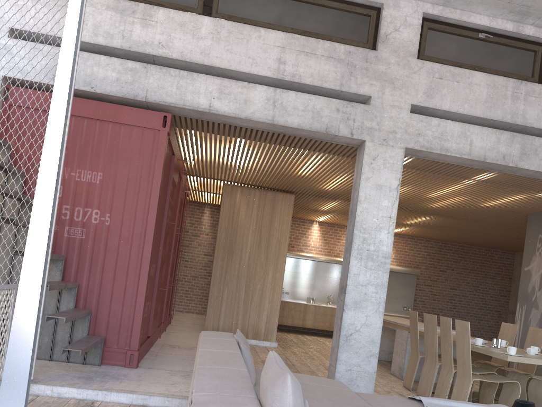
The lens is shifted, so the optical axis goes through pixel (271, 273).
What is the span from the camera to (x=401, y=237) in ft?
46.4

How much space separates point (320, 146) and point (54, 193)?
5.03m

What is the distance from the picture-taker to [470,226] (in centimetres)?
1097

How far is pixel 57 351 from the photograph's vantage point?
5.36 metres

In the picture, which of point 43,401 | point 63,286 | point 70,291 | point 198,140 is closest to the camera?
point 43,401

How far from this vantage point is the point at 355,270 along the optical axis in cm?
580

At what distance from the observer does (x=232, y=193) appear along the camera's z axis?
9.50 meters

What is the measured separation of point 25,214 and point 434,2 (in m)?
5.64

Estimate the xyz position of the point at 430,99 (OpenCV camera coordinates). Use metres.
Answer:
(2.03, -2.21, 5.92)

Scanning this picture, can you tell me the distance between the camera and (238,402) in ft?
6.88

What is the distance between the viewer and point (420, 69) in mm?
5906

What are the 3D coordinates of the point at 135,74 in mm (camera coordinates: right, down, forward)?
(-1591, -2338, 5459)

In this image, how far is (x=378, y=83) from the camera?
5835mm

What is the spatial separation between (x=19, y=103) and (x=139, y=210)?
1.81 m

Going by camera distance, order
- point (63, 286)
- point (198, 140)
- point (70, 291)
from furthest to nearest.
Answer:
1. point (198, 140)
2. point (70, 291)
3. point (63, 286)

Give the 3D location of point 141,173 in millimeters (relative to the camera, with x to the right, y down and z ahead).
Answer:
(-1557, -1202, 5586)

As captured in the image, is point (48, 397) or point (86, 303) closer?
point (48, 397)

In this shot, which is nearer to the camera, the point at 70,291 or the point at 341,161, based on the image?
the point at 70,291

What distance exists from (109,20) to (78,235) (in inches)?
99.8

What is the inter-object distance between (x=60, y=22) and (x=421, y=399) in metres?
5.62

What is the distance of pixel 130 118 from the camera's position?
5547mm

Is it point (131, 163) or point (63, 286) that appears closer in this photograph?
point (63, 286)

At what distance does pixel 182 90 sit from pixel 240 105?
0.70 metres
